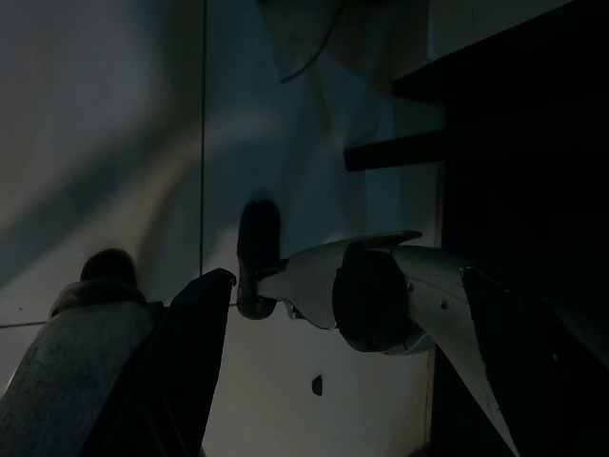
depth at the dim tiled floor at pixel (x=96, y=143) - 50.3 cm
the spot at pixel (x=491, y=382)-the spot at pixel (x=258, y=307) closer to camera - the spot at pixel (x=491, y=382)
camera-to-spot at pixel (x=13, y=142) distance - 46.2 cm
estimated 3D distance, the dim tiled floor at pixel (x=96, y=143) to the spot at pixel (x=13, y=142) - 8.7 cm
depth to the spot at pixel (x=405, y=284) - 28.3 cm
